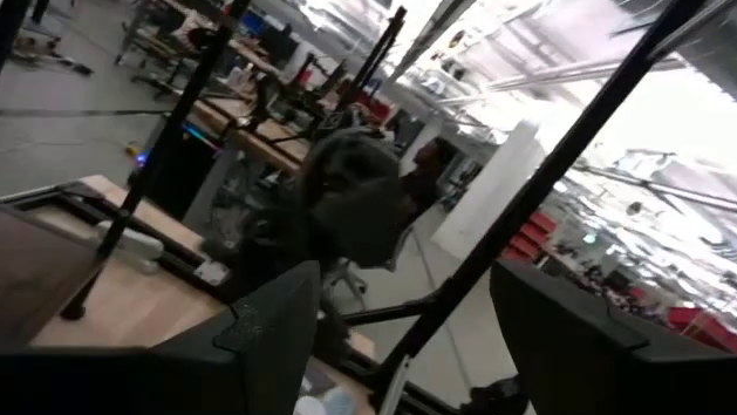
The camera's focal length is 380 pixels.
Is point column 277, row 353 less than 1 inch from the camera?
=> no
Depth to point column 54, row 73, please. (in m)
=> 3.324 metres
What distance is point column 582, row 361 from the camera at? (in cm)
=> 6.6 centimetres
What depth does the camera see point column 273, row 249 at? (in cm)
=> 37.2 centimetres
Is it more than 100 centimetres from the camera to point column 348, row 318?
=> no
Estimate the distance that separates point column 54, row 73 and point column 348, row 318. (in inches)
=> 156.5 inches
